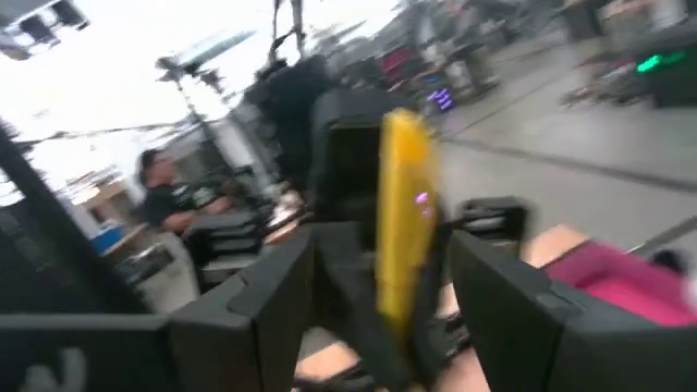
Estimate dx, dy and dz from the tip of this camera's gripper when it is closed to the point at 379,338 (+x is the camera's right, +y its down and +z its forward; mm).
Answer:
(3, 37, 26)

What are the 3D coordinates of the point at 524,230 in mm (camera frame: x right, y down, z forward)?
(103, 21, 201)

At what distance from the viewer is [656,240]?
1752 mm

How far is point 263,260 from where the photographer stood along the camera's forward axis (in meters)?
0.083

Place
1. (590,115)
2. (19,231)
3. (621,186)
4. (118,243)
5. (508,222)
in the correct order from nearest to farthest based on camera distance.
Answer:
(508,222)
(19,231)
(621,186)
(590,115)
(118,243)

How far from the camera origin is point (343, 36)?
458.1 centimetres

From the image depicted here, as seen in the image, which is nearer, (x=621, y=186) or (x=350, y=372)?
(x=350, y=372)

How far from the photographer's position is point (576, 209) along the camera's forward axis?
90.33 inches

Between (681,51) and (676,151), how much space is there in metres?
0.909

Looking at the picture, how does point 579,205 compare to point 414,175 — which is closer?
point 414,175

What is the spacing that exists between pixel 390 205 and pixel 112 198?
4836 mm

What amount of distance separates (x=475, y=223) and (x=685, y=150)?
2.958 metres

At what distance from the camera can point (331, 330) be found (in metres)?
0.163

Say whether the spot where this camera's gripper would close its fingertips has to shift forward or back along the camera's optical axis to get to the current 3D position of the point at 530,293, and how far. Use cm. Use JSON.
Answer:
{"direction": "back", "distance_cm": 4.1}

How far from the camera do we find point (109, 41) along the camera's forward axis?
11.476 ft

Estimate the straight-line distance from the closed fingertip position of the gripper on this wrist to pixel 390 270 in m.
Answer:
0.034

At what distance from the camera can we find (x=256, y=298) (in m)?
0.066

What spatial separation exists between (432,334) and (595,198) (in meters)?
2.705

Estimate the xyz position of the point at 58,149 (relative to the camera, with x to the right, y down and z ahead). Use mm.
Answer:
(-3188, -493, 3855)

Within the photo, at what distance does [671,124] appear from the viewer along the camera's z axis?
2615mm

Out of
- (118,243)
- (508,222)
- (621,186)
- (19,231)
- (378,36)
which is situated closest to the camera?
(508,222)

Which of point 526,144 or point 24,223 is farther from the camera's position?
point 526,144

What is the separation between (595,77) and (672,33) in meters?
1.426

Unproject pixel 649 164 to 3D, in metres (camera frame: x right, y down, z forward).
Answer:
(2.003, -0.193, 2.288)

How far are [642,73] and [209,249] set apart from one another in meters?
3.951

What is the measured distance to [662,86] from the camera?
284.1 centimetres

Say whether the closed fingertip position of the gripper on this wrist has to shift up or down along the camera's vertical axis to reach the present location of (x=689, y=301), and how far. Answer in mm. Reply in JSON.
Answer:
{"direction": "down", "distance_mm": 120}
